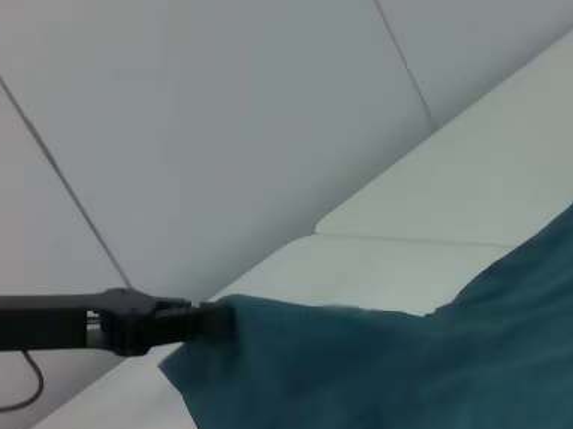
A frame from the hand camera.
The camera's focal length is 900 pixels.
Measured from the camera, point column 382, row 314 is 55 cm away.
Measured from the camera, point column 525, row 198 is 70 cm away.
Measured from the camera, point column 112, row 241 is 88 cm away.
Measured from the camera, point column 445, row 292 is 63 cm away.
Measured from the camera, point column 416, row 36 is 102 cm away.
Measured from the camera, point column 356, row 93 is 99 cm away.
